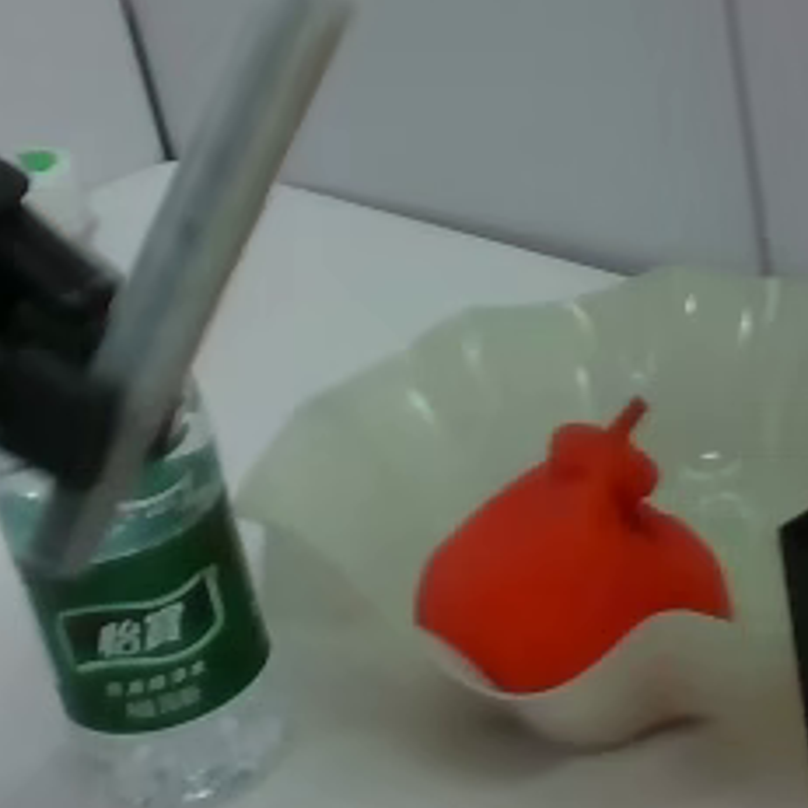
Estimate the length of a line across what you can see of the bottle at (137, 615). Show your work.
Physical size: about 5.5 cm
Opposite edges: (44, 640), (250, 585)
Size in pixels = sqrt((250 - 44)^2 + (640 - 585)^2) = 213 px
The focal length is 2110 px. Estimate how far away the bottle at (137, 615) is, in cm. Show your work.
Depth = focal length * physical size / size in pixels = 2110 * 5.5 / 213 = 54.5 cm
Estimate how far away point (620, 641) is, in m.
0.497
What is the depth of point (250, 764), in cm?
57.5
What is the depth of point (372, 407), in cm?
65.5
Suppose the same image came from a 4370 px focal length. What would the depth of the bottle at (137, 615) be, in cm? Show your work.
Depth = focal length * physical size / size in pixels = 4370 * 5.5 / 213 = 112.8 cm
